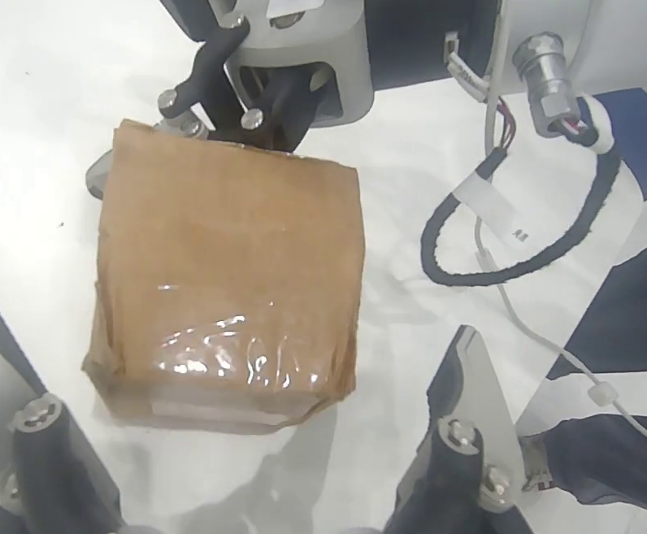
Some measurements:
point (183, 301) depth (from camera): 9 cm
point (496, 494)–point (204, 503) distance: 11 cm
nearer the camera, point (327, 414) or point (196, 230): Point (196, 230)
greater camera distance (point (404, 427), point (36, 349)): Point (404, 427)
